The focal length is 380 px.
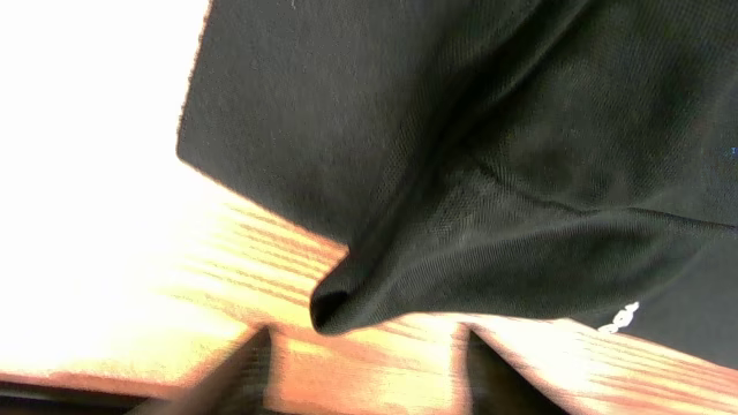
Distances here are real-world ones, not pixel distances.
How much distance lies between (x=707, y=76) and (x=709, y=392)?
10.87 inches

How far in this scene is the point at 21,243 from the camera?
14.3cm

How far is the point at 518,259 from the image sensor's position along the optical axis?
15.9 cm

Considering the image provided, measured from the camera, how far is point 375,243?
0.471ft

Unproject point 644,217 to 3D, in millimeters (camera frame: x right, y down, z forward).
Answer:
(106, 3, 143)

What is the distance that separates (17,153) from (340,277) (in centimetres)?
11.4

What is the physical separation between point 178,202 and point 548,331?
0.192 meters

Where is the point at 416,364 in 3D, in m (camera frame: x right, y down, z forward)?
(0.027, 0.092, 0.220)

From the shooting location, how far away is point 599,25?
102 mm

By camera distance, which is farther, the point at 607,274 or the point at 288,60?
the point at 607,274

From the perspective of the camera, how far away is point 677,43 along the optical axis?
10.6 cm

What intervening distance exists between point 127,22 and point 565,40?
118 millimetres

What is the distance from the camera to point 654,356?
0.230 m

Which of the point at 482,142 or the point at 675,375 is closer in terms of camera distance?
the point at 482,142

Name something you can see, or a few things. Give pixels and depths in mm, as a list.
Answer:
- shirt [462,137]: 118 mm

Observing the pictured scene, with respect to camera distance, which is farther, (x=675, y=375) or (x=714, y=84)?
(x=675, y=375)

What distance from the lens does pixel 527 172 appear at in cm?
12.0

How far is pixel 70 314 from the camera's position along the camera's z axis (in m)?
0.172
